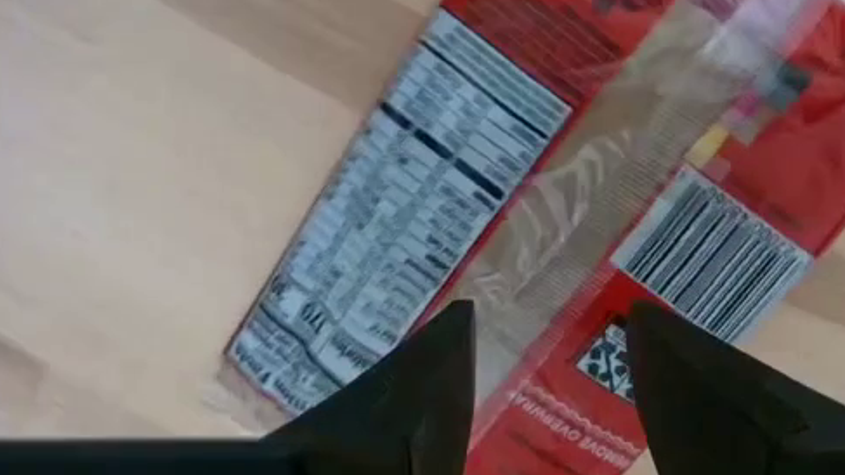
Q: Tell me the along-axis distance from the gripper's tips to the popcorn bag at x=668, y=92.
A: 3.8cm.
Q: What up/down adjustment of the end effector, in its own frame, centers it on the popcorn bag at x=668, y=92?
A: Up: 3.8cm.
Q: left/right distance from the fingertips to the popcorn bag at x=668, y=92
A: Right: 2.8cm.
